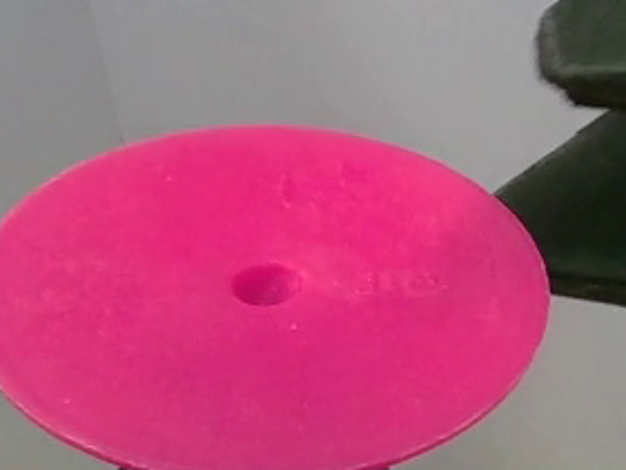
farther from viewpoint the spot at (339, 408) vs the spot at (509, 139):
the spot at (509, 139)
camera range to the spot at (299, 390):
9.8 cm
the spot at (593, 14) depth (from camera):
10.5 cm
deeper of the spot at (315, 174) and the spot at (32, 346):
the spot at (315, 174)
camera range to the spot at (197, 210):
12.4 cm
